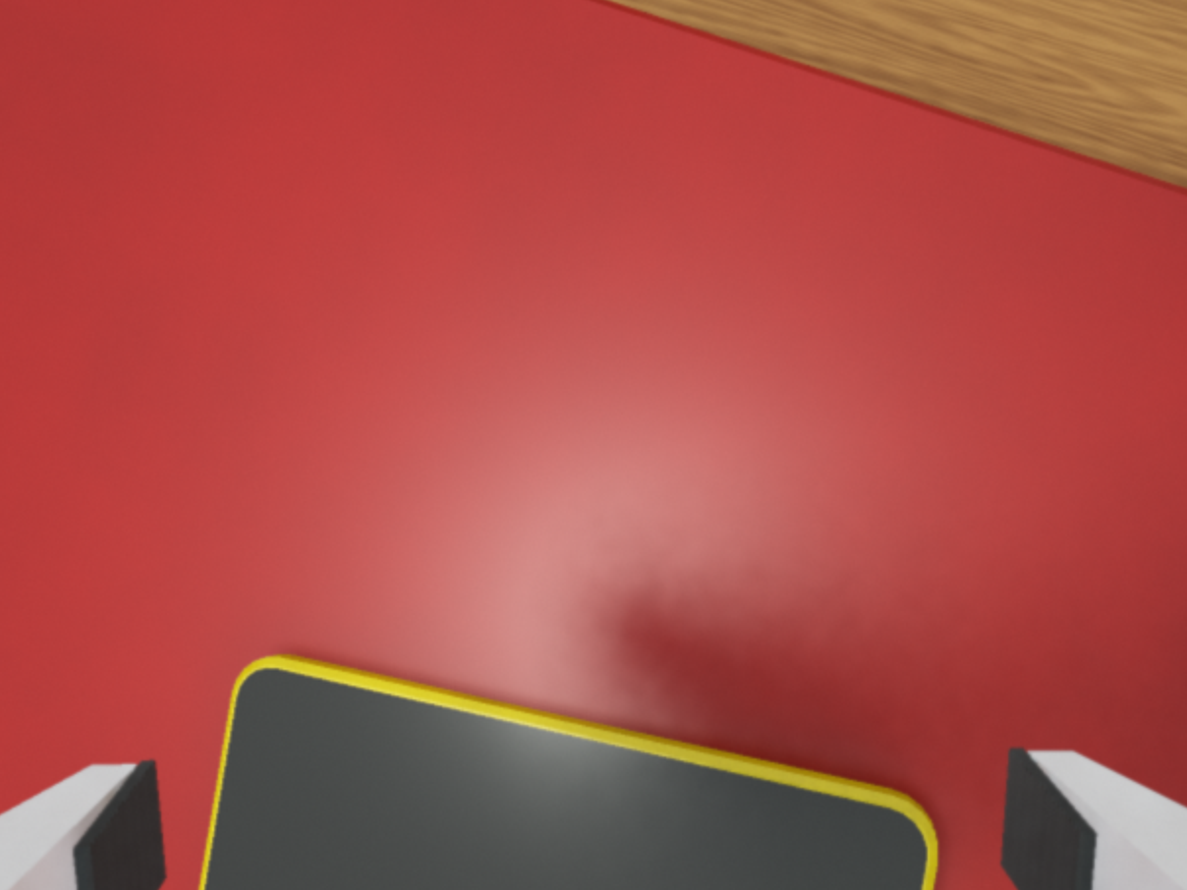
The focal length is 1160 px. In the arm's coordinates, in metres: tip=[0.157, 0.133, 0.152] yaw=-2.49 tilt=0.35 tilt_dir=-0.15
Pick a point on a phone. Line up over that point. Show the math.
Phone: pixel (529, 824)
Spot straight below the gripper: (713, 670)
Error right in the picture ≈ -0.036 m
Error up in the picture ≈ -0.031 m
Picture right, in the arm's axes = (cos(yaw), sin(yaw)) = (cos(-2.49), sin(-2.49)) = (-0.795, -0.606)
Picture up, in the arm's axes = (-sin(yaw), cos(yaw)) = (0.606, -0.795)
Move = error right × picture right + error up × picture up = -0.036 × (-0.795, -0.606) + (-0.031) × (0.606, -0.795) = (0.010, 0.046) m
New position = tip + move = (0.157, 0.133) + (0.010, 0.046) = (0.167, 0.179) m
Distance to move = √(0.010² + 0.046²) = 0.047 m
Lined up already (within 0.02 m)? 0.047 ≥ 0.02, so no
